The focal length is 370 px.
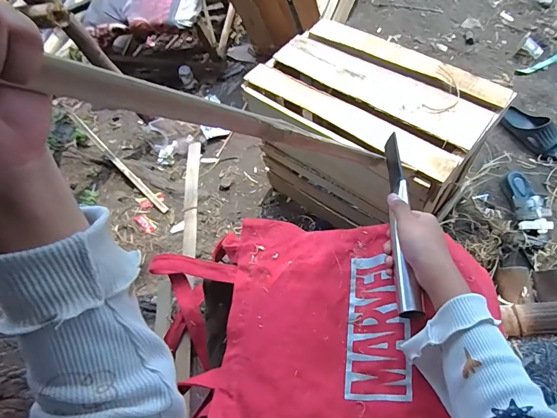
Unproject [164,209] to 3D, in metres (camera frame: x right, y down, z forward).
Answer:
(-0.344, 0.004, 1.225)

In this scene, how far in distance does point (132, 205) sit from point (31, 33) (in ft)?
3.60

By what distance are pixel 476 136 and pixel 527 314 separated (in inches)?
14.62

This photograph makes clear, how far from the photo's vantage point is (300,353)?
0.43m

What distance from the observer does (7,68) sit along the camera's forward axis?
6.98 inches

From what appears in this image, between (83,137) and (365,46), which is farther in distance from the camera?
(83,137)

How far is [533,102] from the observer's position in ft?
3.97

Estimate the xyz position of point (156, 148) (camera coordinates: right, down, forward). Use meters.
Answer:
(-0.412, -0.206, 1.375)

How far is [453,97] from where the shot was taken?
74.8cm

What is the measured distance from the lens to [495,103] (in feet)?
2.36

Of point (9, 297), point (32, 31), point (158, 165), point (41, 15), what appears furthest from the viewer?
point (158, 165)

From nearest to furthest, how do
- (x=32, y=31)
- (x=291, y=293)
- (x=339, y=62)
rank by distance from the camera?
(x=32, y=31) → (x=291, y=293) → (x=339, y=62)

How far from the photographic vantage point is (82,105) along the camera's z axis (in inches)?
64.45

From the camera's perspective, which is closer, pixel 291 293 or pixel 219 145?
pixel 291 293

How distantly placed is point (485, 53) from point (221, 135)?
104.1cm

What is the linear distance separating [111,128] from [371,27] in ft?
3.54

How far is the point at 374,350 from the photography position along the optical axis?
1.416 feet

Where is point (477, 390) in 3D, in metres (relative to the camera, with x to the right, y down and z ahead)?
(0.171, 0.157, 0.298)

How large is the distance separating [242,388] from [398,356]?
18.0 cm

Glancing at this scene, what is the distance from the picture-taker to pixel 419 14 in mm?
1476

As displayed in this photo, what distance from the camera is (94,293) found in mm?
247

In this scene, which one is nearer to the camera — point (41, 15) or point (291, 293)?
point (291, 293)

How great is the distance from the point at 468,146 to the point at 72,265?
0.68 m
